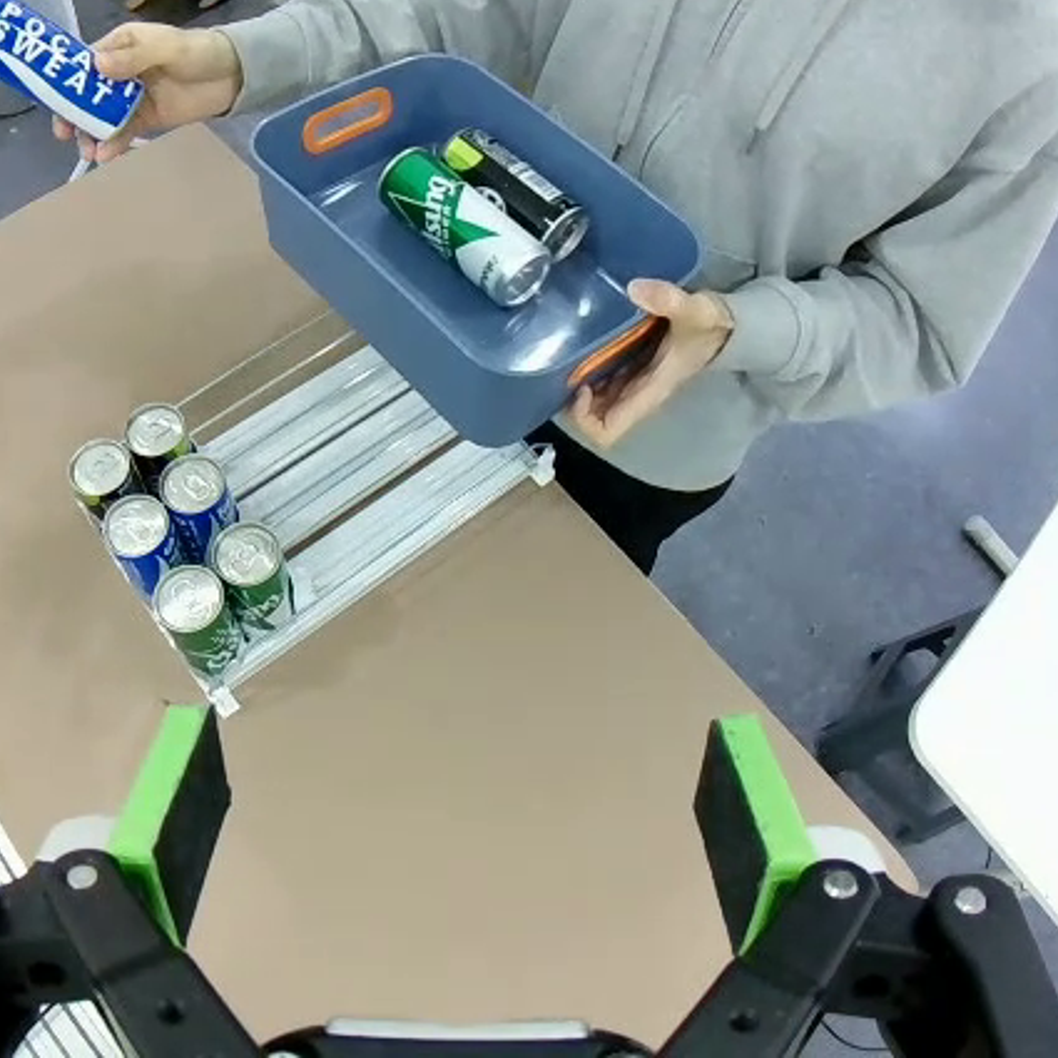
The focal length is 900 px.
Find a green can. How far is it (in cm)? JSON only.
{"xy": [424, 192], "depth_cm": 60.5}
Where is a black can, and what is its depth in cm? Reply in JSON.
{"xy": [529, 197], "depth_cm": 60.2}
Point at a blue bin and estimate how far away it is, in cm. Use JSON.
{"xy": [494, 372], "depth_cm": 50.4}
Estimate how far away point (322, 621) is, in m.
0.77
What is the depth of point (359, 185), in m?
0.66
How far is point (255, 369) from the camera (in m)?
0.89
